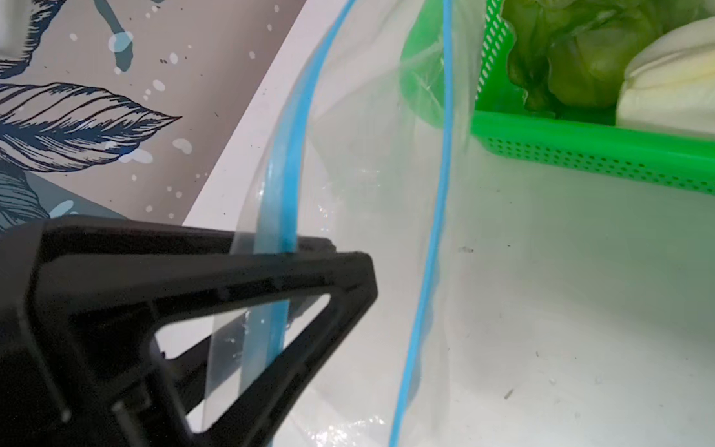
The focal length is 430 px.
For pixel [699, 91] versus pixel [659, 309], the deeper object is pixel [659, 309].
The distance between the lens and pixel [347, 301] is 5 in.
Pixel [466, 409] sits 12 in from the camera.
